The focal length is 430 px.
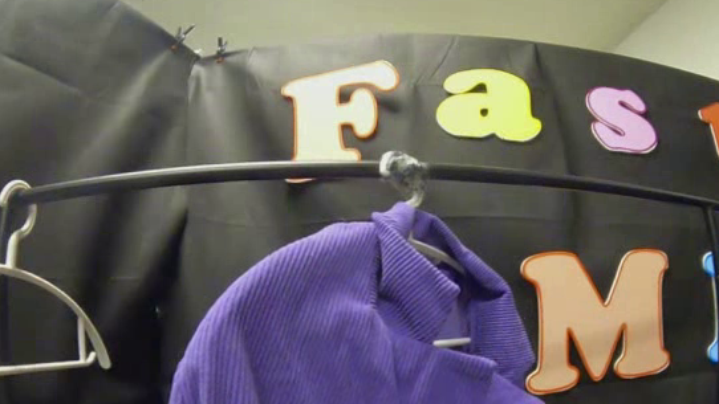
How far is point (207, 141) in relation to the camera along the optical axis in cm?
94.6

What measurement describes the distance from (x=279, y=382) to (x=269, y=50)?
108.3 centimetres

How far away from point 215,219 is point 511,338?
66.5 centimetres

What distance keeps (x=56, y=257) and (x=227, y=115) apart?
22.29 inches

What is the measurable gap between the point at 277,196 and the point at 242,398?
2.336 feet

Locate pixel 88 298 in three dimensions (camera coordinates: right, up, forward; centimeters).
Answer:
(-44.1, -13.7, 56.9)

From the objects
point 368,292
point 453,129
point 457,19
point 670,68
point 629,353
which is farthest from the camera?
point 457,19

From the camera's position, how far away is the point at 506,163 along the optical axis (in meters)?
0.846

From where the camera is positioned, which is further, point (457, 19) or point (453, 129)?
point (457, 19)

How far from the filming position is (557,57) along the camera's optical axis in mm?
996

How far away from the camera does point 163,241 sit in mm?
766

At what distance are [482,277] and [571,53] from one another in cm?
95.7

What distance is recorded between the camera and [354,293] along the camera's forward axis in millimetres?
257

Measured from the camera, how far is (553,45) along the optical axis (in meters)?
1.020

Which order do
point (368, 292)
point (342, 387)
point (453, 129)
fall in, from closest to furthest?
point (342, 387)
point (368, 292)
point (453, 129)

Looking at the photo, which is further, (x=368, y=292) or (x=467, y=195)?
(x=467, y=195)

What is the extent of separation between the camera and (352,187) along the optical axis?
2.786 feet

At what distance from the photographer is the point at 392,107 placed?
3.071ft

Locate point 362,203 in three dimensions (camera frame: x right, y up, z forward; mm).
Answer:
(6, -2, 828)

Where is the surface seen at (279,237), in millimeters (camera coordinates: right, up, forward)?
(-157, -74, 821)

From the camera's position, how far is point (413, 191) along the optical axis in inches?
15.08

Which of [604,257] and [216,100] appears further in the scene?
[216,100]

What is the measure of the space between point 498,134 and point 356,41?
479 mm
